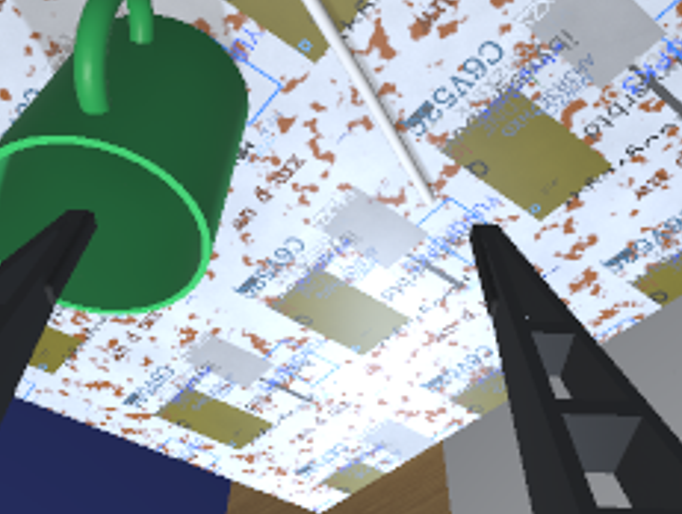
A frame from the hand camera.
camera range to the mug at (x=146, y=119): 8.2 in.
distance from camera to pixel (x=559, y=160): 12.4 in.
farther object (pixel (x=222, y=48) | pixel (x=267, y=332)): Pixel (x=267, y=332).
Distance (pixel (x=559, y=160), the mug at (x=146, y=119)): 8.2 in.
range to pixel (x=624, y=160): 12.4 in.
pixel (x=532, y=202) z distance from camera: 13.2 in.
range pixel (x=222, y=48) to pixel (x=624, y=160): 8.3 in.
measured distance pixel (x=532, y=202) to pixel (x=267, y=332): 7.5 in.
